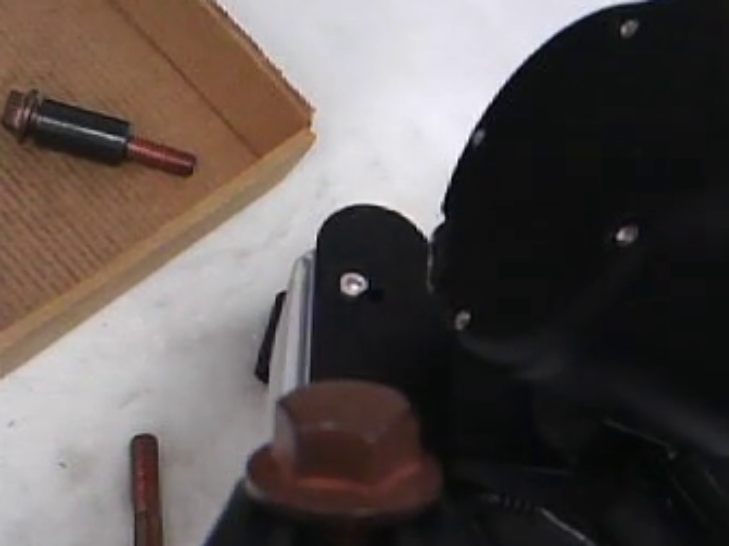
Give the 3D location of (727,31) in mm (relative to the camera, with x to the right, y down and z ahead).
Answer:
(47, -32, 142)

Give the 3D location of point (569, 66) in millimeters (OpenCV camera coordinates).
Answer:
(32, -32, 167)

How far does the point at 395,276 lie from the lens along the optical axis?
0.686 feet

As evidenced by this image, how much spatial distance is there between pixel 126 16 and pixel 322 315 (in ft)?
0.967

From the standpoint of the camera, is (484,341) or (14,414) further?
(14,414)

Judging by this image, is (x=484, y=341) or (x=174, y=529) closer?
(x=484, y=341)

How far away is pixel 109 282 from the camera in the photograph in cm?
36.4

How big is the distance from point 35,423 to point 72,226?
7.8 centimetres

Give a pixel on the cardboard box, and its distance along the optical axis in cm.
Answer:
[176,5], 43.2 cm

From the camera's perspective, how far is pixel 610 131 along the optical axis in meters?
0.153

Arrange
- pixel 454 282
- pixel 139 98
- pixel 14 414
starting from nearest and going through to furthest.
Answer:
pixel 454 282, pixel 14 414, pixel 139 98

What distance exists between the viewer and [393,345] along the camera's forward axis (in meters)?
0.197

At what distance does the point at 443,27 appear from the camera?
0.514m

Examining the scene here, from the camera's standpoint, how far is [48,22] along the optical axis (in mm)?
437

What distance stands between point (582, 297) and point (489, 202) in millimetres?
29

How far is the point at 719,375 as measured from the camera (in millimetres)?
160

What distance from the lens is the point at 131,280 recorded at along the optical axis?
0.385 metres

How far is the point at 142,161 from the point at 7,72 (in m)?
0.066

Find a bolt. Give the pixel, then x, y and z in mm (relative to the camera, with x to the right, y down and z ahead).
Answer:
(343,451), at (-2, 17, 101)
